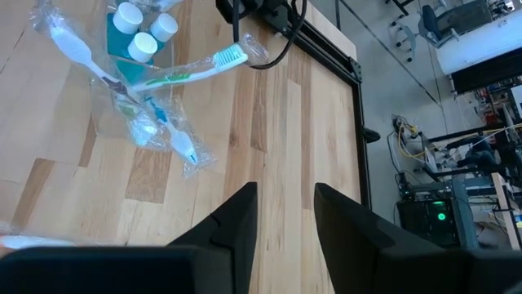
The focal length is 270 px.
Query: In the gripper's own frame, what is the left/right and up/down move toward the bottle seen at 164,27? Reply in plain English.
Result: Translate 11.2 centimetres left and 7.7 centimetres up.
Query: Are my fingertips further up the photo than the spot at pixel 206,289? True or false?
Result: True.
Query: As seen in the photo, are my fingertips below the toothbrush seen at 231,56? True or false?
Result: True.
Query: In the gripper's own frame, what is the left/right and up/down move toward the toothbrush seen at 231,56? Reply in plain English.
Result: Translate 3.5 centimetres left and 5.0 centimetres up.
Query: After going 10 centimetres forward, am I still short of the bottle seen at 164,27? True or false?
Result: true
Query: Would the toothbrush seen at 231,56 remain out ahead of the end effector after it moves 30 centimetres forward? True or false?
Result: false
